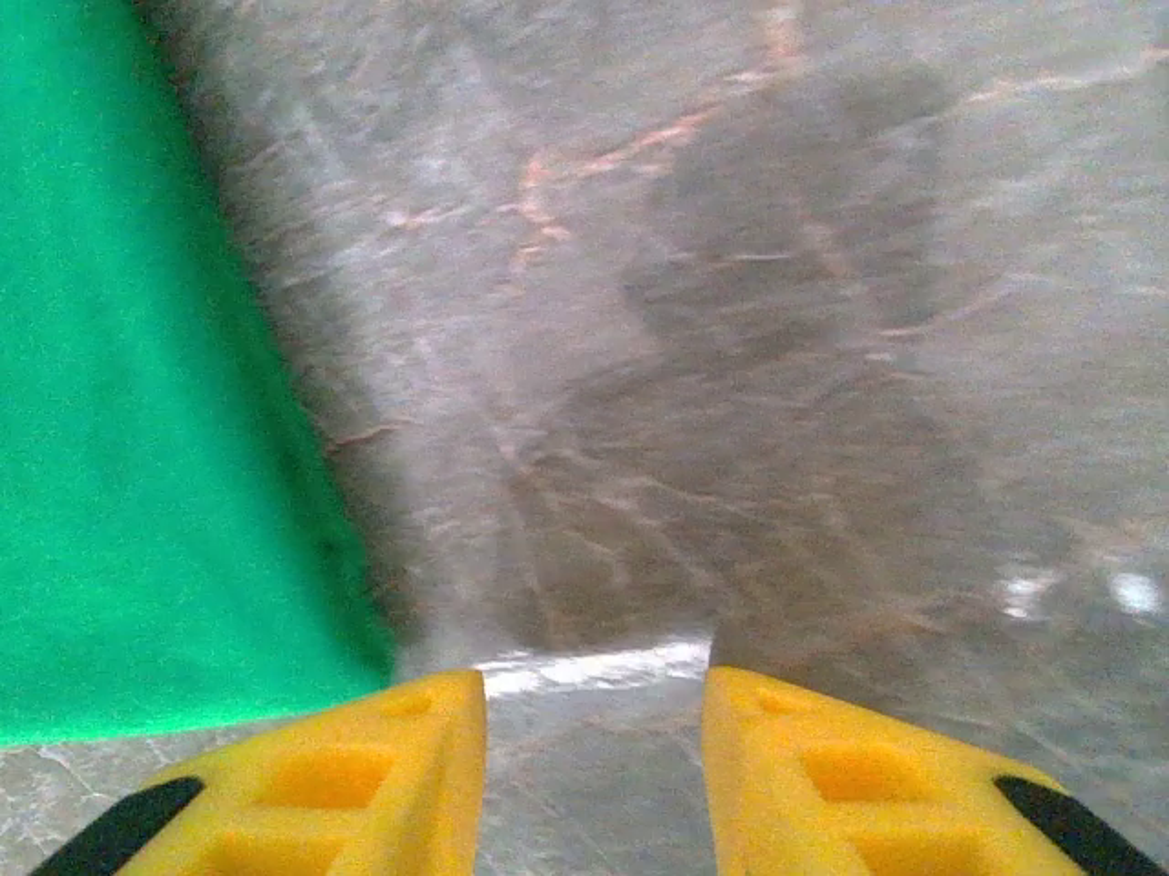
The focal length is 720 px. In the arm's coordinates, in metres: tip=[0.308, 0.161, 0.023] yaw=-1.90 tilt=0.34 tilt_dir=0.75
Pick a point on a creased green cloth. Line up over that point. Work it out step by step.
Creased green cloth: pixel (185, 564)
Where the gripper would land: (607, 673)
Offset right in the picture ≈ -0.061 m
Offset up in the picture ≈ 0.012 m
Picture right, in the arm's axes = (cos(yaw), sin(yaw)) = (cos(-1.90), sin(-1.90)) = (-0.323, -0.946)
Picture up, in the arm's axes = (-sin(yaw), cos(yaw)) = (0.946, -0.323)
Move = offset right × picture right + offset up × picture up = -0.061 × (-0.323, -0.946) + 0.012 × (0.946, -0.323) = (0.031, 0.054) m
New position = tip + move = (0.308, 0.161) + (0.031, 0.054) = (0.339, 0.215) m
Distance to move = √(0.031² + 0.054²) = 0.062 m
Lined up already (within 0.02 m)? 0.062 ≥ 0.02, so no
